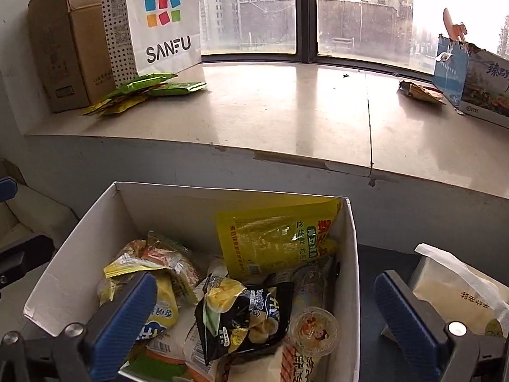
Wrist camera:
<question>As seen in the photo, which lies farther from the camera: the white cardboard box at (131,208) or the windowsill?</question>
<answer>windowsill</answer>
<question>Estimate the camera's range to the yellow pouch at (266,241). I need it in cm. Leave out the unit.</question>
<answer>25.8</answer>
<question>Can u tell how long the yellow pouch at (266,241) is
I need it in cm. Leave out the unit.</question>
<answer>10.9</answer>
